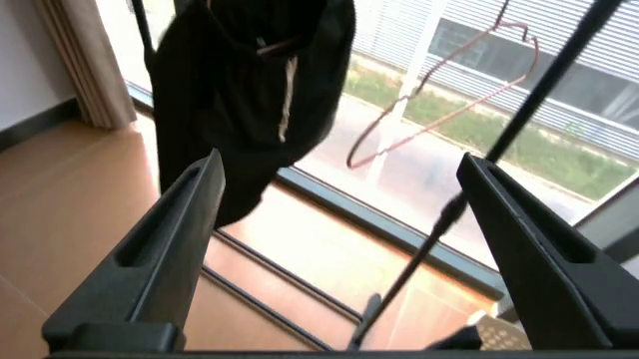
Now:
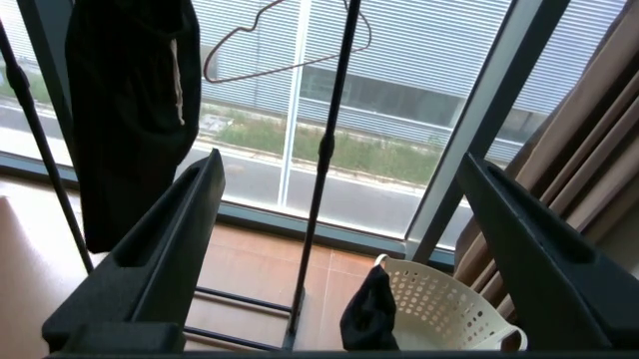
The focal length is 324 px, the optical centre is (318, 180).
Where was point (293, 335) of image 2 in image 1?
[357, 345]
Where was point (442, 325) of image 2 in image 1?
out of view
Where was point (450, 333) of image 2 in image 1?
out of view
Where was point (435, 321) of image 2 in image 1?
out of view
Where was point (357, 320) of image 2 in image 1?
out of view
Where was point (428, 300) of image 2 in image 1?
out of view
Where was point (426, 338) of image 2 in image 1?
out of view
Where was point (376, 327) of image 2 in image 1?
out of view
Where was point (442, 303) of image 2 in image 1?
out of view
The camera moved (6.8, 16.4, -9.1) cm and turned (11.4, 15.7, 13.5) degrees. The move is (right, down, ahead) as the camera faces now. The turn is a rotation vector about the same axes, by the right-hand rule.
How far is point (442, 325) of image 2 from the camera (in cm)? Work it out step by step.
Match in image 1: out of view, so can't triangulate
Depth ~ 86.5 cm
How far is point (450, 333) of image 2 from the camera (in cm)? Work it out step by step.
Match in image 1: out of view, so can't triangulate
Depth ~ 85.2 cm
